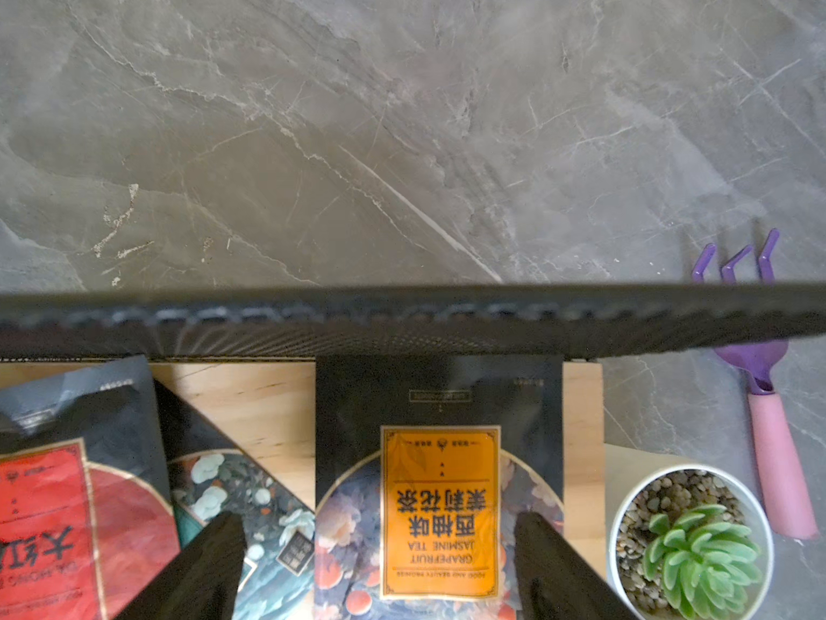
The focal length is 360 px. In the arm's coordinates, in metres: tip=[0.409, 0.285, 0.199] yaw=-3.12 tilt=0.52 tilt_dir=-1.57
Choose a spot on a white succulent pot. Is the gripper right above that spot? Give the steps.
White succulent pot: at (633, 467)
Where the gripper would land: (375, 498)
Error right in the image ~ 0.156 m
Error up in the image ~ -0.020 m (as if seen from straight overhead; perspective puts the point's pixel above the landing spot)
Image right, in the arm's axes = (cos(yaw), sin(yaw)) = (cos(-3.12), sin(-3.12)) = (-1.000, -0.022)
Image up, in the arm's axes = (-sin(yaw), cos(yaw)) = (0.022, -1.000)
Move = error right * image right + error up * image up = 0.156 * (-1.000, -0.022) + (-0.020) * (0.022, -1.000) = (-0.156, 0.017) m
Goal = tip + move = (0.409, 0.285) + (-0.156, 0.017) = (0.253, 0.302) m
Length of the move = sqrt((-0.156)**2 + 0.017**2) = 0.157 m
Lined up (within 0.02 m)? 0.157 >= 0.02, so no
